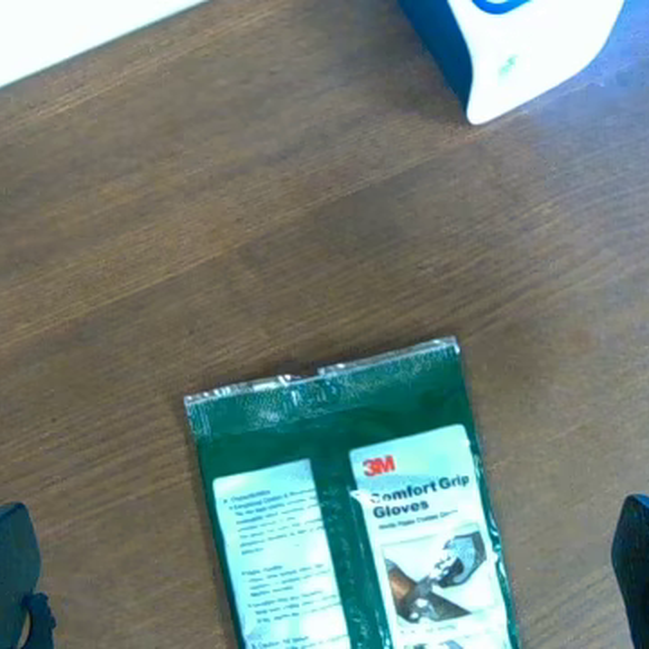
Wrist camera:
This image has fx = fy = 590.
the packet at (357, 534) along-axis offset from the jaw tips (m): 0.141
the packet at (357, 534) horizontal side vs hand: right
